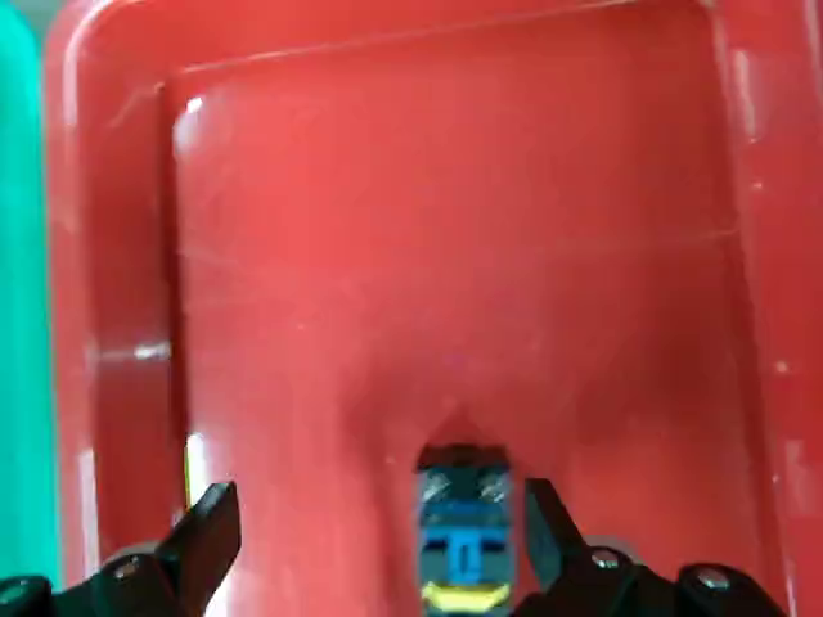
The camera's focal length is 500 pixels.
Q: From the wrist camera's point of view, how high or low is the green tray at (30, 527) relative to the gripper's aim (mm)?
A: Down 23 millimetres.
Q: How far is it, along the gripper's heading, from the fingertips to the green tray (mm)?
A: Roughly 15 millimetres.
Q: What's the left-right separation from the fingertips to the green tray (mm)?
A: Left 126 millimetres.
